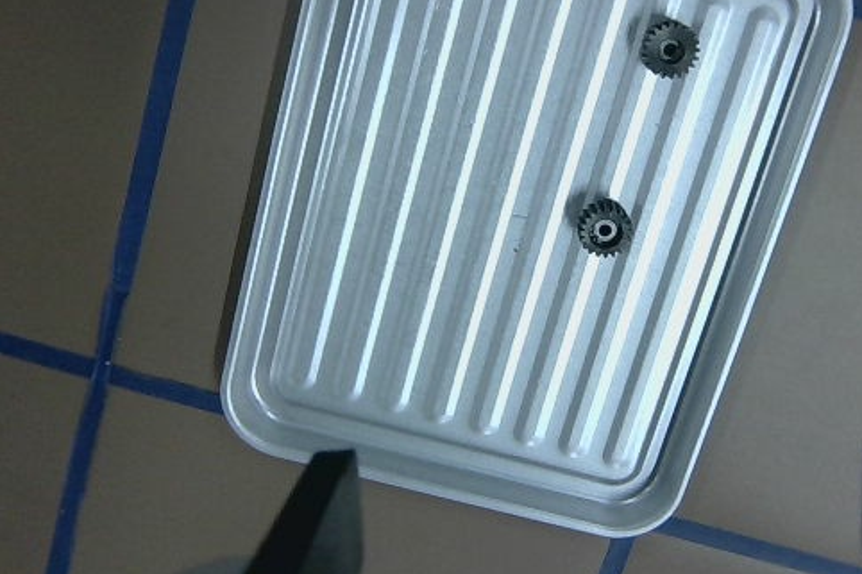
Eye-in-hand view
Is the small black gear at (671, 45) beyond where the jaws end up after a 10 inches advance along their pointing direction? no
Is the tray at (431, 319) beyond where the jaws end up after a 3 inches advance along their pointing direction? yes
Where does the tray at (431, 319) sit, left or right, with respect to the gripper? left
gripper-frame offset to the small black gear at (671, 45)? right by 36 millimeters; up by 86 millimeters; forward by 167 millimeters
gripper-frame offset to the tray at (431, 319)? left by 60 millimeters; down by 27 millimeters; forward by 186 millimeters
